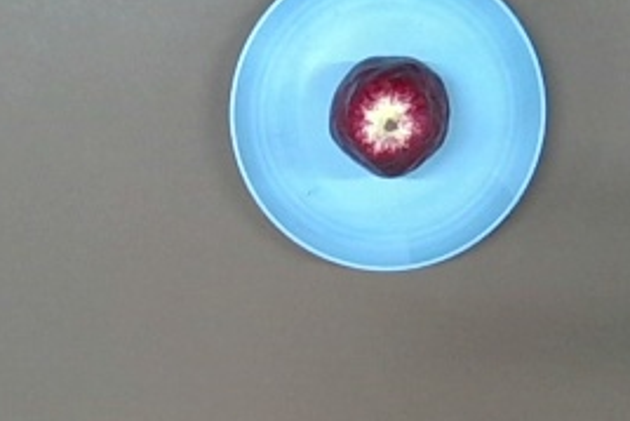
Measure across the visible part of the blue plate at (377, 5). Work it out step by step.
True size ~ 19.9 cm
Edge pixels: (231, 111), (544, 111)
Apparent size = 544 - 231 = 313 px
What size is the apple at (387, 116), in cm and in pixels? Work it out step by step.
True size ~ 7.0 cm
Edge pixels: (355, 160), (426, 66)
Apparent size = sqrt((426 - 355)**2 + (160 - 66)**2) = 118 px
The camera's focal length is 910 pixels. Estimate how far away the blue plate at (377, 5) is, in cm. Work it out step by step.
Distance from the camera = focal length * true size / apparent size = 910 * 19.9 / 313 = 57.9 cm
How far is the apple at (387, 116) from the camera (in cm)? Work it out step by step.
Distance from the camera = focal length * true size / apparent size = 910 * 7.0 / 118 = 54.0 cm
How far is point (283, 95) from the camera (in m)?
0.597
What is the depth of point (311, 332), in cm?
63.6
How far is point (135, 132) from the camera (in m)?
0.614
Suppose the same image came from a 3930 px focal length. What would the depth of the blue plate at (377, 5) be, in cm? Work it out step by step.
Distance from the camera = focal length * true size / apparent size = 3930 * 19.9 / 313 = 249.9 cm
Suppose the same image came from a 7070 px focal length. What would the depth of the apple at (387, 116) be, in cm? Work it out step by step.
Distance from the camera = focal length * true size / apparent size = 7070 * 7.0 / 118 = 419.4 cm
